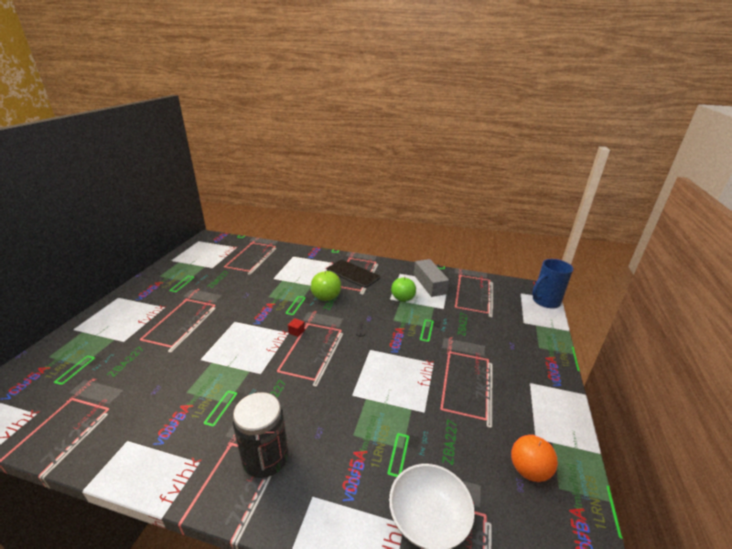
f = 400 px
Depth-wise, the phone at <353, 274> or the spot at <584, 296>: which comes first?
A) the spot at <584, 296> B) the phone at <353, 274>
B)
i need the depth for the spot at <159, 350>
A) 52cm B) 86cm
B)
which is nearer, the bowl at <431, 507> or the cube at <296, 328>
A) the cube B) the bowl
B)
distance the cube at <296, 328> and the phone at <353, 274>
A) 186cm B) 54cm C) 30cm D) 101cm
C)
